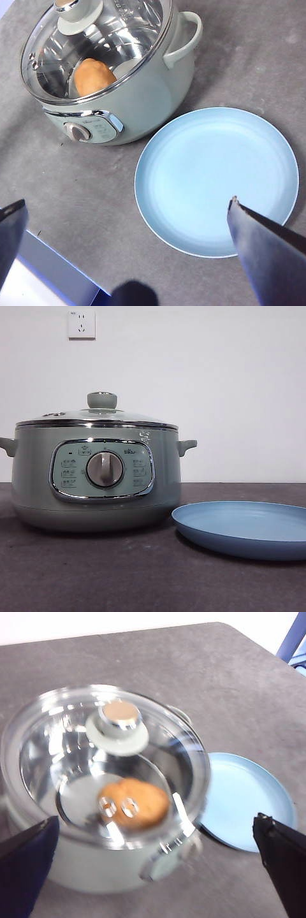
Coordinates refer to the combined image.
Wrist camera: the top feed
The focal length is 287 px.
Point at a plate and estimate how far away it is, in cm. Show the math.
Position in the image: (217, 178)
Endpoints: (147, 225), (283, 136)
Size in the image = sqrt((283 - 147)^2 + (225 - 136)^2) = 163 px
Real size ≈ 20.1 cm
Distance from the camera = focal length * real size / size in the image = 287 * 20.1 / 163 = 35.4 cm
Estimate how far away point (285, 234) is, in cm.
9.9
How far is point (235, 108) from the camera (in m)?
0.42
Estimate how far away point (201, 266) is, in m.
0.35
